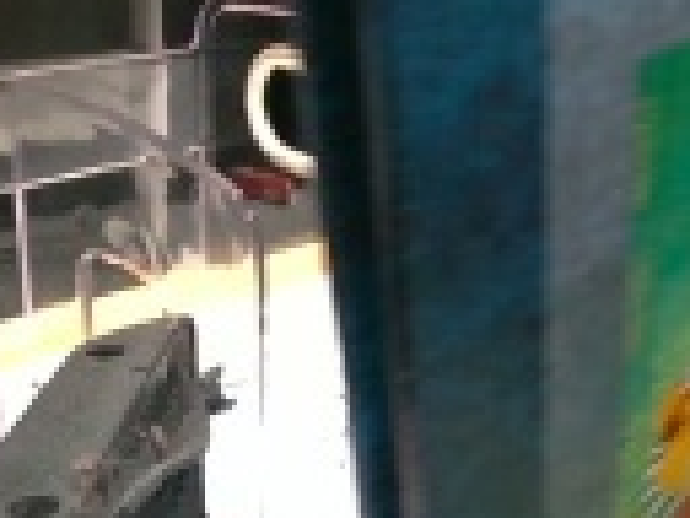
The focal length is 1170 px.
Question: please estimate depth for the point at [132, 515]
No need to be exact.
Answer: Looks like 8 cm.

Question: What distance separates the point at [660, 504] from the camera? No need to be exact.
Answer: About 10 cm.

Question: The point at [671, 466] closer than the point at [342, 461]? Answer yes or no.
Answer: yes

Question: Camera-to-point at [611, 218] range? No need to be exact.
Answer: Roughly 9 cm from the viewpoint.

